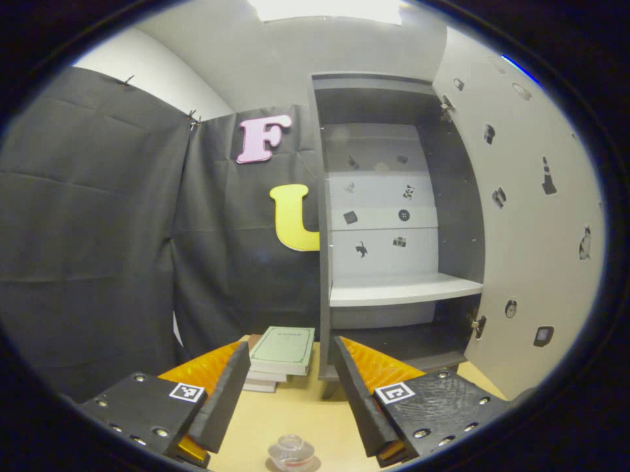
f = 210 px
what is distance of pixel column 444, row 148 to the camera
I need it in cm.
50.8
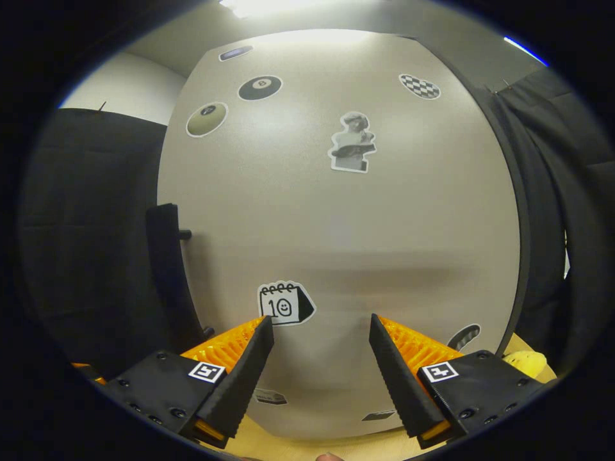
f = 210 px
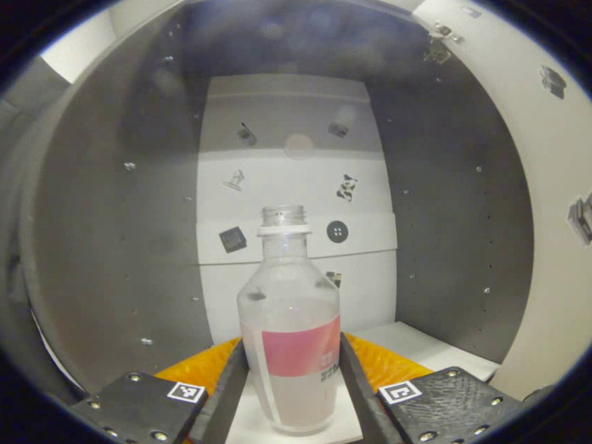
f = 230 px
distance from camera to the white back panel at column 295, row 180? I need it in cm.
40.4
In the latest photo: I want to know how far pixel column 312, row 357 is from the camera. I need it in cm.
9.4
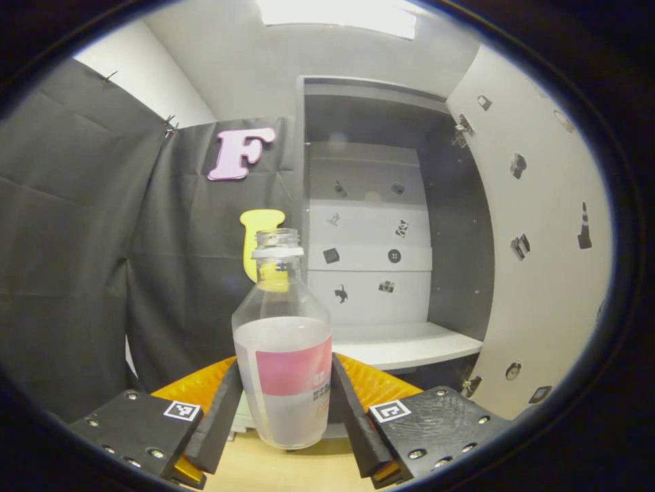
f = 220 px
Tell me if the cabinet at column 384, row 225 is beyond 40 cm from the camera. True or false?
true
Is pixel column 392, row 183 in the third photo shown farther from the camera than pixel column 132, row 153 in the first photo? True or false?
false
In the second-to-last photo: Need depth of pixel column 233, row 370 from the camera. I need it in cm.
9.0
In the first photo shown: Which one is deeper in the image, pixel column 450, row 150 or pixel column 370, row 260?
pixel column 370, row 260
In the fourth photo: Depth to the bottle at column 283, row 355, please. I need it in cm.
9.3
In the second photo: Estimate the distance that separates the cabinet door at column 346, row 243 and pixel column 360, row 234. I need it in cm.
1.4
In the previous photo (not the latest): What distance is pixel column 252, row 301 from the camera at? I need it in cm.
10.3
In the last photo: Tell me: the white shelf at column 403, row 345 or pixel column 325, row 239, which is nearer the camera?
white shelf at column 403, row 345
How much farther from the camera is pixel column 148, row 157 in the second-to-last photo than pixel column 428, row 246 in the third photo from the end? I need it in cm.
3.8
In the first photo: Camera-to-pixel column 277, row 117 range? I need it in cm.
102.4
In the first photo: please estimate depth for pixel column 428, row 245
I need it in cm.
65.3
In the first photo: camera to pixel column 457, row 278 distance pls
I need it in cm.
48.4
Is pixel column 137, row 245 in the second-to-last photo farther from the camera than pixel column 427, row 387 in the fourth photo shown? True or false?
false
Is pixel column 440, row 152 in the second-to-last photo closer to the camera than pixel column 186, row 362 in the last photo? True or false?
true
